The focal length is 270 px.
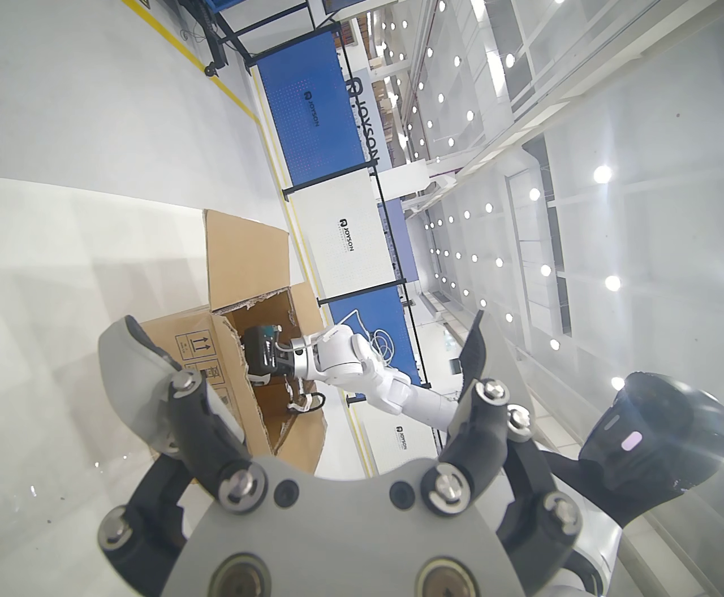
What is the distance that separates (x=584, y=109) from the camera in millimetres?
3584

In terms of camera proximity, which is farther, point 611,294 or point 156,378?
point 611,294

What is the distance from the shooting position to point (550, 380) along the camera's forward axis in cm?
516.7

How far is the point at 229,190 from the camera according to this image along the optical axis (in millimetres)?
1989

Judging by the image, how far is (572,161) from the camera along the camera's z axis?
3957 mm

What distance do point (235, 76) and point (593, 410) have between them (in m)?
6.834

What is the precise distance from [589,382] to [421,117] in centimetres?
698.7

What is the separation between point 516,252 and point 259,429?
20.990ft

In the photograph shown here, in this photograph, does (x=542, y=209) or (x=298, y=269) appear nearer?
(x=298, y=269)

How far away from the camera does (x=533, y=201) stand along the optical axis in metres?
4.823

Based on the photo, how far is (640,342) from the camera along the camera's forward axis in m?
3.519

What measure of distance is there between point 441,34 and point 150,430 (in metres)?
7.888

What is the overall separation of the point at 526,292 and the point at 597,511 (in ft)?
20.191

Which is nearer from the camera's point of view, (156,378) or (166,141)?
(156,378)

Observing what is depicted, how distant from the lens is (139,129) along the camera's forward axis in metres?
1.247

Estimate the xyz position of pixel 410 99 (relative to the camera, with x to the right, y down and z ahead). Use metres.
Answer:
(1.644, -5.193, 6.695)

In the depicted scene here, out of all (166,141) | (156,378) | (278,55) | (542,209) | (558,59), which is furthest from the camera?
(542,209)

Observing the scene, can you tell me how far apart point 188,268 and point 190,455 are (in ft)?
1.761

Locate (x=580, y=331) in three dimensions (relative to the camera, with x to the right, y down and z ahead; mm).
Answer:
(4041, 483, 4504)

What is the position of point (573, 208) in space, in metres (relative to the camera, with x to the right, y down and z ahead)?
(3.622, -1.504, 4.137)

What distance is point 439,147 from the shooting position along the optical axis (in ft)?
21.724

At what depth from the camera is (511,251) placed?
218.77 inches

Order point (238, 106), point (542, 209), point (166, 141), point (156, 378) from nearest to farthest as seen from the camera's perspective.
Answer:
1. point (156, 378)
2. point (166, 141)
3. point (238, 106)
4. point (542, 209)
